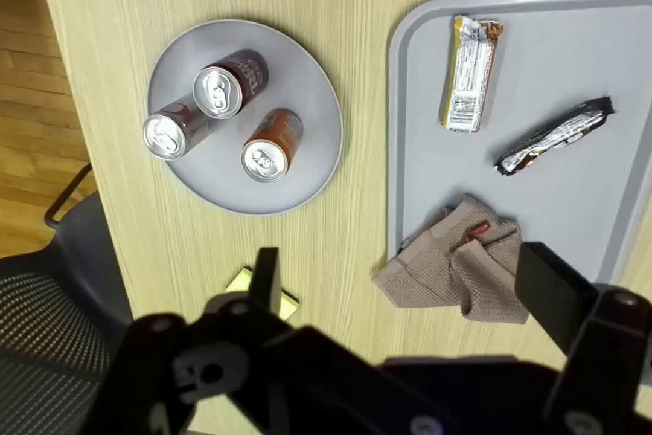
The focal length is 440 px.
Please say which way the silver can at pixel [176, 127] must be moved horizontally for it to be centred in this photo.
Right
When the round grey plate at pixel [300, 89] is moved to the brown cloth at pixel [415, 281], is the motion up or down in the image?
Down
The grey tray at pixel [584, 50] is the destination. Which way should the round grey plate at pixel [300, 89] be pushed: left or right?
Right
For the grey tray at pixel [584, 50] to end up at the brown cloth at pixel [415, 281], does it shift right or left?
Left
